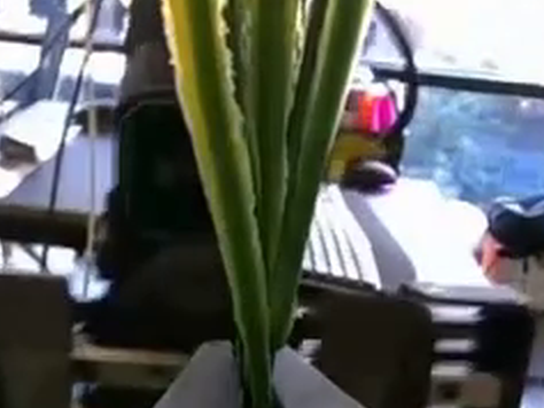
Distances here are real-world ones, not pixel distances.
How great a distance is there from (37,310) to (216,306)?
50mm

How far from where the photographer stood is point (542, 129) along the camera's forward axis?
135.74 inches

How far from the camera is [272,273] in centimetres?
9.6

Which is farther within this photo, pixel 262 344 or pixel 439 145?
pixel 439 145

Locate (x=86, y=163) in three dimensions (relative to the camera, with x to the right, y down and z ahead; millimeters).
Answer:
(-273, -58, 1069)

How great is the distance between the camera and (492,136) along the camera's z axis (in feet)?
11.460

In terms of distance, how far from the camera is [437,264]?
1072 mm

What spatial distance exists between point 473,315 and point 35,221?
0.810 metres

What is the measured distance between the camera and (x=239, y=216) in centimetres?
8.8

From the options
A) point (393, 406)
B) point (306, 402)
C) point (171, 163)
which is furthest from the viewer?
point (171, 163)

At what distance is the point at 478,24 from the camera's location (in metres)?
3.354

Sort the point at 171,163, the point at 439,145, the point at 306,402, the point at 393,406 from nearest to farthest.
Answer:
the point at 306,402
the point at 393,406
the point at 171,163
the point at 439,145

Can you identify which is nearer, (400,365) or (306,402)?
(306,402)

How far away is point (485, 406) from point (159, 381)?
0.075 meters

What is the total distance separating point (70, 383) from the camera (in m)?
0.156

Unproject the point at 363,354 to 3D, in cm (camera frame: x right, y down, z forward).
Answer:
(2.0, 3.4, 17.0)

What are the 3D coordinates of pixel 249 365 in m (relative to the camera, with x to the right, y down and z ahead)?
(-0.003, 0.020, 0.092)

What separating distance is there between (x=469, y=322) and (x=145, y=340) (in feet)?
0.253

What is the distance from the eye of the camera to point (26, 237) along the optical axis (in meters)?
0.918

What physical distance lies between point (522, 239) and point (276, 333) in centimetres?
335.8

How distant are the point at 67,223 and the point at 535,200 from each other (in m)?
2.865

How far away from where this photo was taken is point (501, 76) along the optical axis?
11.166ft

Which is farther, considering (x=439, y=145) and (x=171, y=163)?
(x=439, y=145)
